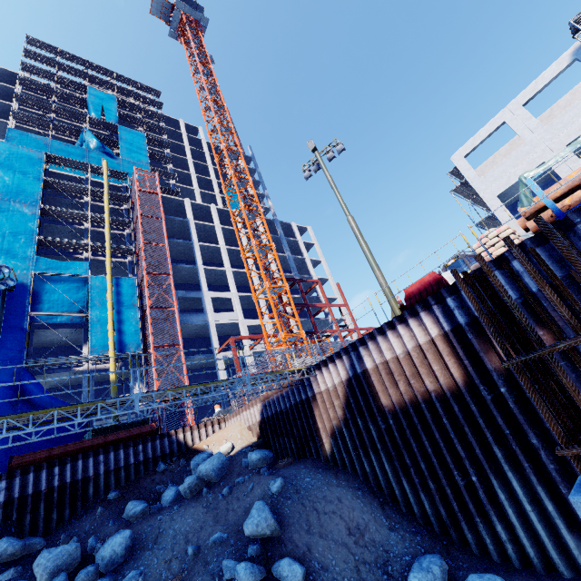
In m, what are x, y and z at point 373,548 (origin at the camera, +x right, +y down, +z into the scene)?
(2.66, 8.27, 9.30)

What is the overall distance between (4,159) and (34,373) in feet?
72.3

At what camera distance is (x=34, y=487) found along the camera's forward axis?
14609 millimetres

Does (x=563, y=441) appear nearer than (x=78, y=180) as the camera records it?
Yes

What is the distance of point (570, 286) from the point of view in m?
7.02

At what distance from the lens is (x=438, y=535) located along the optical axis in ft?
30.1

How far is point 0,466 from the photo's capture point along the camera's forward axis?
60.2ft

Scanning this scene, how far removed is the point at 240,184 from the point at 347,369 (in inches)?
1133

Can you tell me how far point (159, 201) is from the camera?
35688mm

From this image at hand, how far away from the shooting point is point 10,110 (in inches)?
1590

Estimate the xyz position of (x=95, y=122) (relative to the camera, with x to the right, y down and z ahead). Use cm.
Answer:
(-3016, -2609, 4500)

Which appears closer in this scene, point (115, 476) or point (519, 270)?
point (519, 270)

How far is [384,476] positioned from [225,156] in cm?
3699

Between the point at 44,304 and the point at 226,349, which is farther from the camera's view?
the point at 226,349

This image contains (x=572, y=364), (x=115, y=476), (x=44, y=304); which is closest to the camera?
(x=572, y=364)

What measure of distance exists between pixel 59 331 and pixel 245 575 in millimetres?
26547

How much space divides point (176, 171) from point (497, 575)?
58.4 metres

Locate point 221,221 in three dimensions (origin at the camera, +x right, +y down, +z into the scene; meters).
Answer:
(-11.65, -11.50, 48.75)

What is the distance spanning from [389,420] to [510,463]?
3.64 m

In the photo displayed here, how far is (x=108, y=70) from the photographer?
5272cm

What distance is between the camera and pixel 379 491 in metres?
11.0

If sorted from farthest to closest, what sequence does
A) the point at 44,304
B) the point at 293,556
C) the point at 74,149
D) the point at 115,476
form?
1. the point at 74,149
2. the point at 44,304
3. the point at 115,476
4. the point at 293,556

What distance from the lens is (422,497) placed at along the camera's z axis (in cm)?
962
